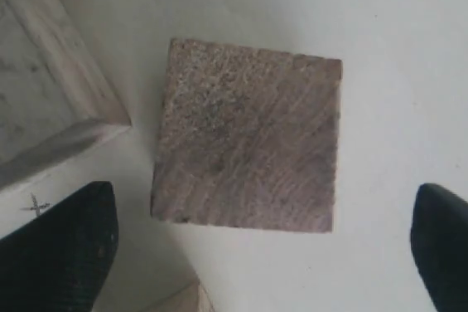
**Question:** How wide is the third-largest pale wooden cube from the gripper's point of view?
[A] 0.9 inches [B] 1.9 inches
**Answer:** B

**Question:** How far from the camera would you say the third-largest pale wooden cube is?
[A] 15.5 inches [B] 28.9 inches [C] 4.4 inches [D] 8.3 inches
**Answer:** C

